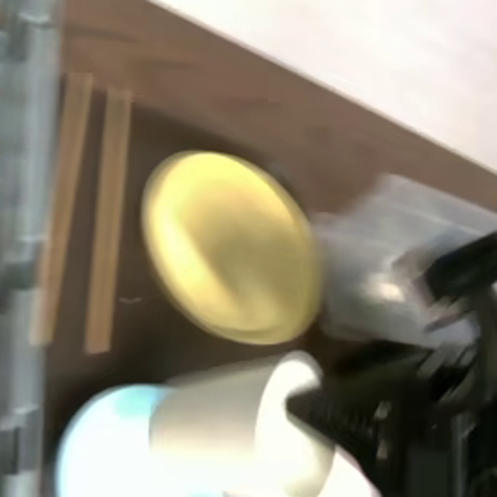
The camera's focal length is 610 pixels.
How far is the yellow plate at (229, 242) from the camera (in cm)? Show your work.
Physical size ≈ 18.0 cm
Edge pixels: (210, 152), (252, 343)
Size in the image = √((252 - 210)² + (343 - 152)²) = 196 px
Depth = focal length × physical size / size in the image = 610 × 18.0 / 196 = 56.0 cm
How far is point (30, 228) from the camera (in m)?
0.334
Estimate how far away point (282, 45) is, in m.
0.695
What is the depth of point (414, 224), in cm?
64.5
